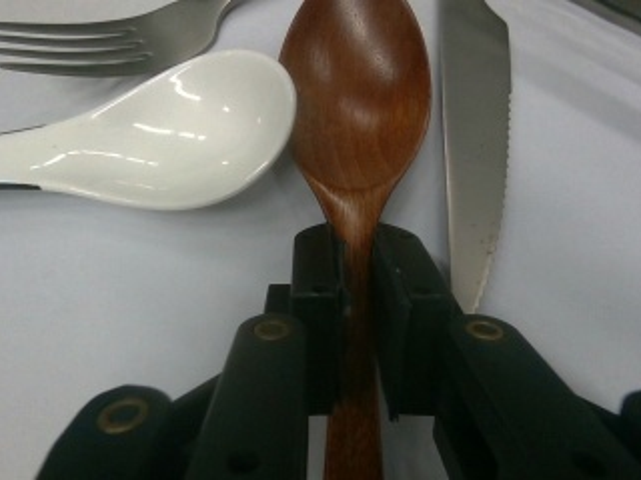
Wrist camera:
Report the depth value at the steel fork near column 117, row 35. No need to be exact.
Somewhere near 13 centimetres.
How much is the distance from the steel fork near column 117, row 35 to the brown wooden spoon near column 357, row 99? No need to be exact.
About 9 centimetres.
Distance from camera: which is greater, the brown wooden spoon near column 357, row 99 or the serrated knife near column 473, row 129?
The more distant is the serrated knife.
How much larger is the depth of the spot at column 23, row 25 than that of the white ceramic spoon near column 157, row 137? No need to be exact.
2 centimetres more distance.
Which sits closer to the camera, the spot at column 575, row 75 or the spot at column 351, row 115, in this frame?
That would be the spot at column 351, row 115.
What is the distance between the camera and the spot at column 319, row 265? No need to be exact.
I'd say 8 centimetres.
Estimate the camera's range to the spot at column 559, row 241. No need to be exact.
The spot at column 559, row 241 sits about 12 centimetres away.
